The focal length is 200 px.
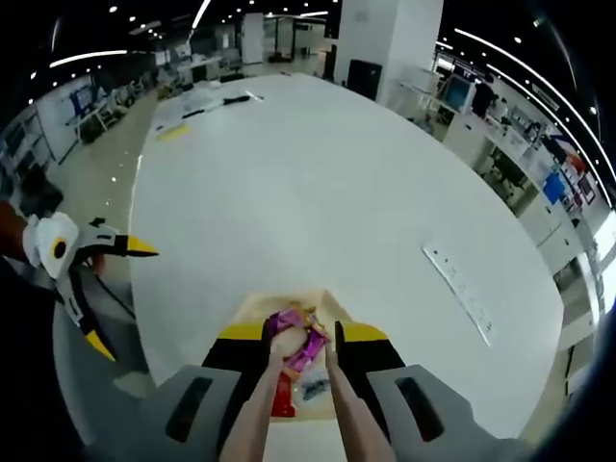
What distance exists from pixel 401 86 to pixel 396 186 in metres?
2.46

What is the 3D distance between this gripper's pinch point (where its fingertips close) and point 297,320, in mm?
167

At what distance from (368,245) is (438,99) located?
231.3cm

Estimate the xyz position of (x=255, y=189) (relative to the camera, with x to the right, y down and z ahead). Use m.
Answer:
(-0.115, -0.101, 0.457)

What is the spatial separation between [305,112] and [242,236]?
64.9 cm

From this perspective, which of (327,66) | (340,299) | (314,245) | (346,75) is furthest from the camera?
(327,66)

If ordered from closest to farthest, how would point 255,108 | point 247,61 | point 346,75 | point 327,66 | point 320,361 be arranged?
point 320,361
point 255,108
point 346,75
point 327,66
point 247,61

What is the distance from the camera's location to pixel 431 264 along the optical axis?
1.202ft

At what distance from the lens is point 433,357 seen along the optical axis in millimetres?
255

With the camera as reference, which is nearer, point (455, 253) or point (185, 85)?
point (455, 253)

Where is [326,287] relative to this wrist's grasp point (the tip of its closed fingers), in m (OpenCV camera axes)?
(0.025, 0.036, 0.205)

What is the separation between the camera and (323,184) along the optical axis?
47.9 cm

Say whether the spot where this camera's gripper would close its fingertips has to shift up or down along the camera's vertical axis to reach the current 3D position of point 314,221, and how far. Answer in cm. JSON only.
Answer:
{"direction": "up", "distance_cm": 7.7}

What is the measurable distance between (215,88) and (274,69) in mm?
4775

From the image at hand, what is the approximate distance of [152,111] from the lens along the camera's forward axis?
3091 millimetres

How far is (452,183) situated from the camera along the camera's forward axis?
21.46 inches

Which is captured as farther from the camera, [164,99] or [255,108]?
[164,99]

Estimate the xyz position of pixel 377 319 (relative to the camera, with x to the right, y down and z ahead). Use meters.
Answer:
(0.120, 0.143, 0.301)

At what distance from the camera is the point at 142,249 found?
0.672 ft

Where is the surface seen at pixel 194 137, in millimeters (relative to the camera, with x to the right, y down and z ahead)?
(-405, -352, 614)

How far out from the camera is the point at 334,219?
417 mm

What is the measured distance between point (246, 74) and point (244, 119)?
4.87 metres

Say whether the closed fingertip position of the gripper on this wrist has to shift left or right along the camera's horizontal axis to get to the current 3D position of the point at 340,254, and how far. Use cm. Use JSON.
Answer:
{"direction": "right", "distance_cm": 5.3}

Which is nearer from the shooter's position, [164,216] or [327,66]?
[164,216]

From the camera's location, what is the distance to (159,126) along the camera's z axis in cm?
70.5

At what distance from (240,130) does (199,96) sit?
1.948 feet

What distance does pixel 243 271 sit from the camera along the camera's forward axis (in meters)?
0.34
